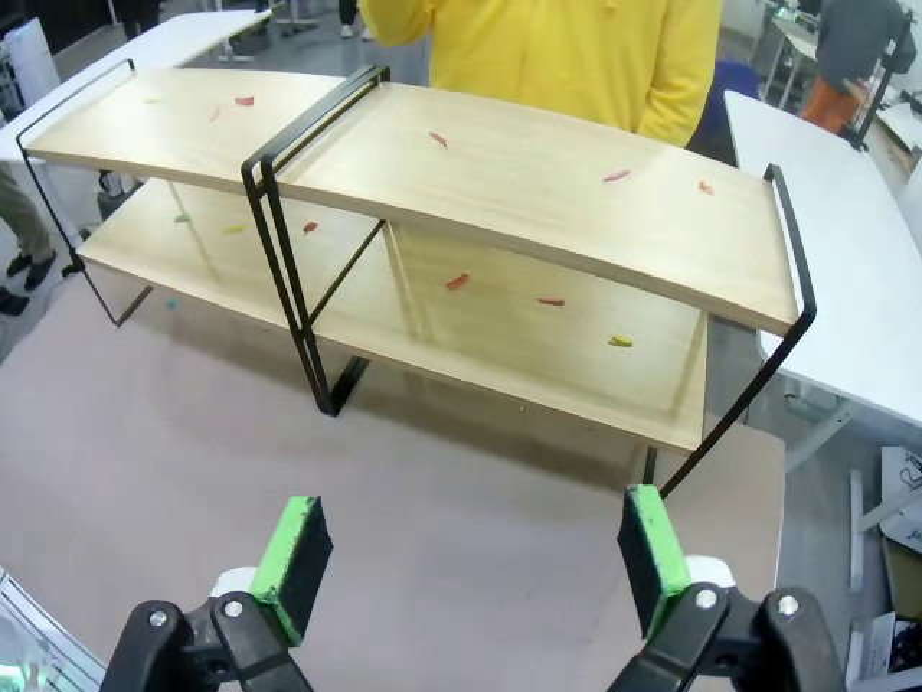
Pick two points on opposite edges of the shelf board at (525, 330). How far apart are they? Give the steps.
Real span ~ 39.2 cm
Edges: (347, 276), (703, 385)
Span in pixels = sqrt((703 - 347)**2 + (385 - 276)**2) = 372 px
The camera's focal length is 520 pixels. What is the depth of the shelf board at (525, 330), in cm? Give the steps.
Distance = focal length * real span / span in pixels = 520 * 39.2 / 372 = 54.8 cm
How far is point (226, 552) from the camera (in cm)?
52.3
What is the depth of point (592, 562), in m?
0.537
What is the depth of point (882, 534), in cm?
109.4
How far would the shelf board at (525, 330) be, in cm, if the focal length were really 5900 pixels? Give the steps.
Distance = focal length * real span / span in pixels = 5900 * 39.2 / 372 = 621.7 cm
